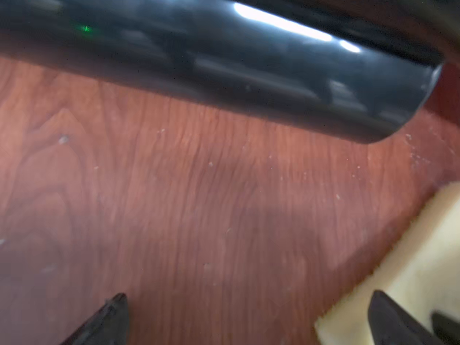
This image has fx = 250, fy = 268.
Q1. What lateral offset separates the close yellow foam sponge from the gripper's fingertips?
A1. Right: 8.8 centimetres

Q2. What is the remaining forward travel for the fingers to reach the close yellow foam sponge?
A2. 1.9 centimetres

